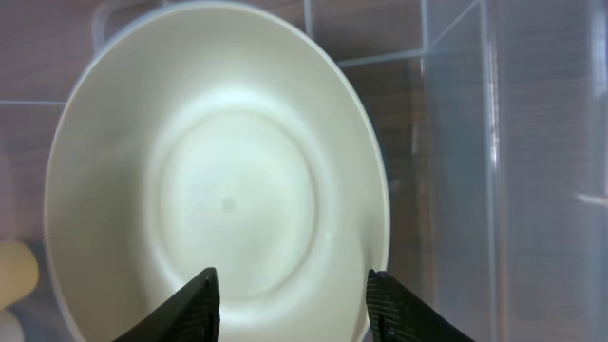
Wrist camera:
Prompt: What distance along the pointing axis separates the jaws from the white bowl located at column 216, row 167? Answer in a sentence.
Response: Depth-wise, along the approach, the white bowl lies in front of the fingers by 11.2 centimeters.

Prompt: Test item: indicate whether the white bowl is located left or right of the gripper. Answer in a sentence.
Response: In the photo, the white bowl is found to the left of the gripper.

